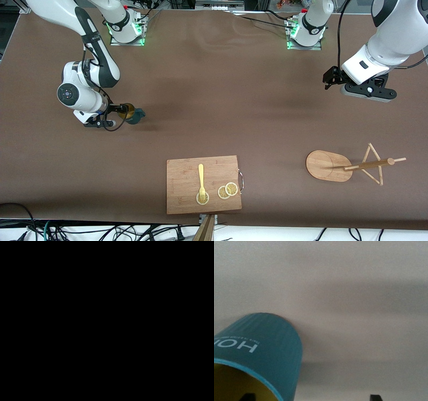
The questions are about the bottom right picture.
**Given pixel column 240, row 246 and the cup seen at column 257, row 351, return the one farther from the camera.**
pixel column 240, row 246

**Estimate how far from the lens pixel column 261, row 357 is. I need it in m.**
roughly 0.130 meters

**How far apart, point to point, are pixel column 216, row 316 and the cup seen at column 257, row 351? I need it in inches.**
roughly 3.7 inches

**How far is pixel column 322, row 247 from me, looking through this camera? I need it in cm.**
roughly 17.8 centimeters

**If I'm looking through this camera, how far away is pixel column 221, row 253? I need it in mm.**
roughly 183 millimeters

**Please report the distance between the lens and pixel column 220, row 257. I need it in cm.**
roughly 18.4 centimeters

